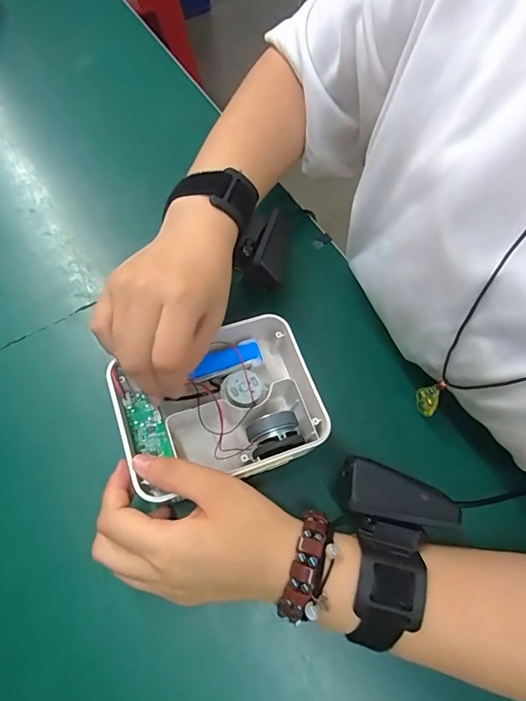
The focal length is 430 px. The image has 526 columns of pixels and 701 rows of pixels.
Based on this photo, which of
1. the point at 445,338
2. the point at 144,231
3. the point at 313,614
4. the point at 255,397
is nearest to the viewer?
the point at 313,614

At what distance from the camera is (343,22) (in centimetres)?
27.3

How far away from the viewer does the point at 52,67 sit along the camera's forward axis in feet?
1.588

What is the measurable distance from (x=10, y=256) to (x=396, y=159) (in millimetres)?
328

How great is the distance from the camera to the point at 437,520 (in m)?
0.251

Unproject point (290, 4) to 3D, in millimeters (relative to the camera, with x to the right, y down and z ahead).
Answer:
(101, -1285, 1591)

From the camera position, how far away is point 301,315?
396mm

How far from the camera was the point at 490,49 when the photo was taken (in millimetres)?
197

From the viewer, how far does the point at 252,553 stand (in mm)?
229

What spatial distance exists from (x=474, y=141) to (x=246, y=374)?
0.603 feet

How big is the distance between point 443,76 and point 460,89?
0.53 inches

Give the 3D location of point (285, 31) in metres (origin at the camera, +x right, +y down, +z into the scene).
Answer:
(0.017, -0.237, 0.319)

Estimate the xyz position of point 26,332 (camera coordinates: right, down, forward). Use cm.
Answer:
(-19.2, -1.4, 34.9)

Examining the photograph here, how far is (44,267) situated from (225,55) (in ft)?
4.802

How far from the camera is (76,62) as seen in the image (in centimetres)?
48.9

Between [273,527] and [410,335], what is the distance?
15.1 cm

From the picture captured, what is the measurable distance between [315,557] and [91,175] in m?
0.413

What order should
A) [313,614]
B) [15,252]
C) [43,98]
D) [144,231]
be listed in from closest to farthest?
[313,614] < [15,252] < [144,231] < [43,98]

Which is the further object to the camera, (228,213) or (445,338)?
(228,213)

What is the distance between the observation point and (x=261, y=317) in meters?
0.307

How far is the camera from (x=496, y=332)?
22.8 centimetres

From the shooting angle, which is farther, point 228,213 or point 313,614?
point 228,213

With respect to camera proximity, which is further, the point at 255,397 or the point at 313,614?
the point at 255,397
